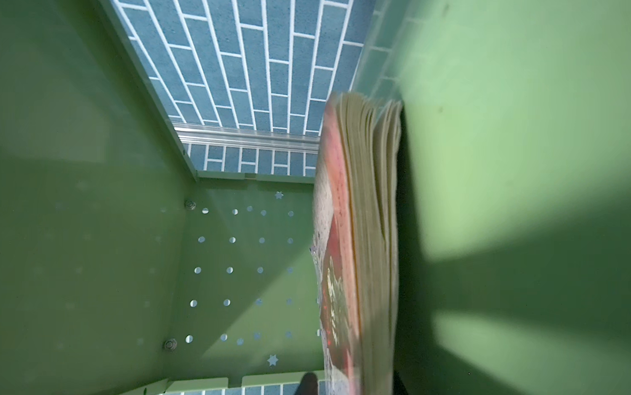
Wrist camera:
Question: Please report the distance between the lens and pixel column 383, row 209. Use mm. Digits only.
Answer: 89

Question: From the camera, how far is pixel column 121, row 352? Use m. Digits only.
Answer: 0.20

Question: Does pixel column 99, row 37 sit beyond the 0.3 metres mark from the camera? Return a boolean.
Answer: false

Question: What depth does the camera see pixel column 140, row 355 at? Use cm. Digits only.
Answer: 22

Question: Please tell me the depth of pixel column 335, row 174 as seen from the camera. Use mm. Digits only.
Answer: 100

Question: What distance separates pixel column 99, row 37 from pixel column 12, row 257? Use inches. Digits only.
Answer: 5

